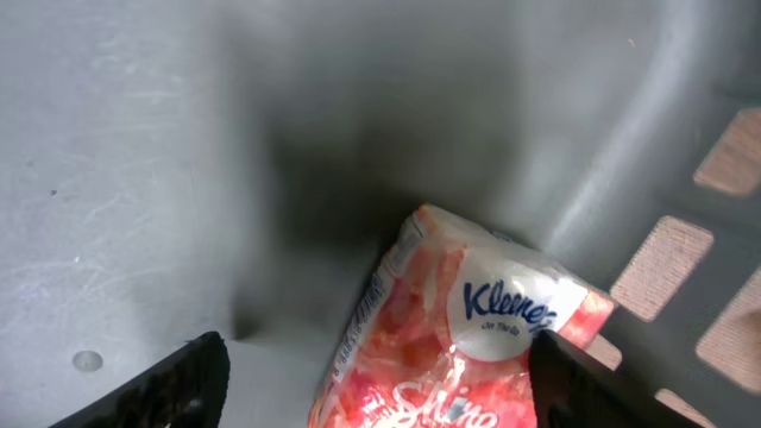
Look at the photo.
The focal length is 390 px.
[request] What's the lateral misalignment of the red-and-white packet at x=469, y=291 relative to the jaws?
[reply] 2.0 centimeters right
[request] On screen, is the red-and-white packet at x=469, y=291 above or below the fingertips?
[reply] above
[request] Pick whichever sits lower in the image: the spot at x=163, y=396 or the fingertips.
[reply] the spot at x=163, y=396
